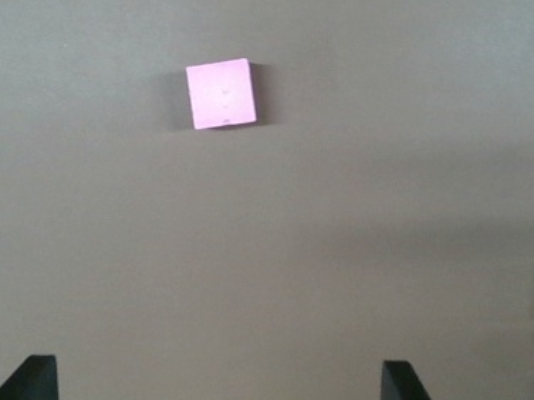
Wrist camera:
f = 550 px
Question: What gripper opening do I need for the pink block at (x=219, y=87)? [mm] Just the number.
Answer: 60

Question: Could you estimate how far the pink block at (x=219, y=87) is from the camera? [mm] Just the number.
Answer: 538

